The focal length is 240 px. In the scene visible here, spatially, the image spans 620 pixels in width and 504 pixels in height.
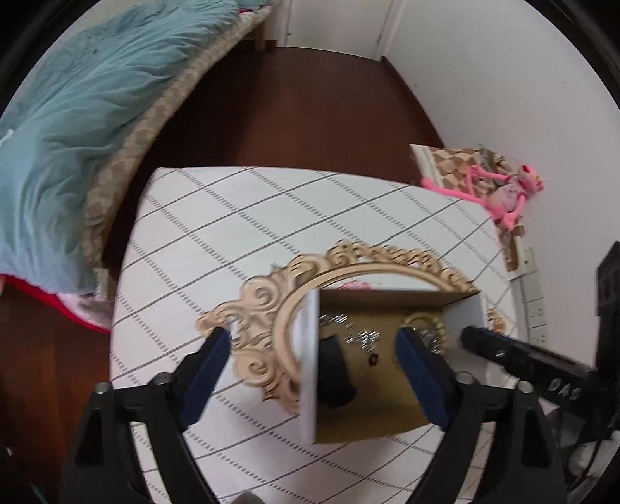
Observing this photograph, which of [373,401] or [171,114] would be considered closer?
[373,401]

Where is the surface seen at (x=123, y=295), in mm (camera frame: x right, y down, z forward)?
(-216, 36, 207)

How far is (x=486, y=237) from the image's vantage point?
31.8 centimetres

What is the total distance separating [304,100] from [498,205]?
106.2 centimetres

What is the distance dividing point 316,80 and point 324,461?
1.681 m

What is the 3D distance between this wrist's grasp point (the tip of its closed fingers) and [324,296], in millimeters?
66

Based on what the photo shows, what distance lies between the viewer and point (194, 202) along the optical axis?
261mm

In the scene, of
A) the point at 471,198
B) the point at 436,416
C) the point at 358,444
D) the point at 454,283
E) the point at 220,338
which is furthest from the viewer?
the point at 471,198

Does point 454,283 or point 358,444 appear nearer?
point 358,444

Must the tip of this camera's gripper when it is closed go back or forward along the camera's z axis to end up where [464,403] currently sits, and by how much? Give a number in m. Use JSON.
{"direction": "back", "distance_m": 0.075}

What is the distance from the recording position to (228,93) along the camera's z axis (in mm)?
1018

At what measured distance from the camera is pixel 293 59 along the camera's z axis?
129.2 cm

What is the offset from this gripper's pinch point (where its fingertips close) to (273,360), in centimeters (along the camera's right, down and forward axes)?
(-3.7, 5.9, 8.4)

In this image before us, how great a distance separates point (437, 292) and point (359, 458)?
0.190 metres

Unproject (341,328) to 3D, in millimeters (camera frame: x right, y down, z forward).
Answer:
(30, 66, 233)

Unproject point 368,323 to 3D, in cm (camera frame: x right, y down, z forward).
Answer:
(5.9, 6.2, 23.9)

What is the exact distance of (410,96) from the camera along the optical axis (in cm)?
120.5

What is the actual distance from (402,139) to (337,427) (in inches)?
50.26

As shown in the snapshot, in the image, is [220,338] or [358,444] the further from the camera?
[358,444]

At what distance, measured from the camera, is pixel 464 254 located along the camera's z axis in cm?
29.6

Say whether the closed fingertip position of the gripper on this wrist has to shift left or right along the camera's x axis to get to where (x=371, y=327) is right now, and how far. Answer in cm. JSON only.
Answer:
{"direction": "right", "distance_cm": 6.2}

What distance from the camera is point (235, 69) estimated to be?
1146mm

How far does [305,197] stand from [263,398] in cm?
23.1

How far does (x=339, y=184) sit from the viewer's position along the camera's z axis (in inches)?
11.88

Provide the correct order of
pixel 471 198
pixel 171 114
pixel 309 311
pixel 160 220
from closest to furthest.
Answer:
pixel 309 311, pixel 160 220, pixel 171 114, pixel 471 198

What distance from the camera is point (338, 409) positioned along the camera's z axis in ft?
0.668

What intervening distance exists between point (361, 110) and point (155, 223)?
126.4 cm
